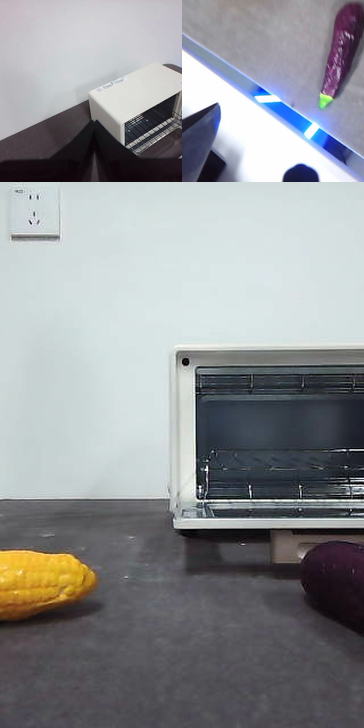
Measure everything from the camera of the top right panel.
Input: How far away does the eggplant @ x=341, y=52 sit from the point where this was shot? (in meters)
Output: I'd say 0.312 metres.
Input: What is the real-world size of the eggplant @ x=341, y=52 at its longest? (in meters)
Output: It comes to about 0.145 metres.
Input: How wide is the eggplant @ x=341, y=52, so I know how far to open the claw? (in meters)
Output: Just about 0.035 metres.
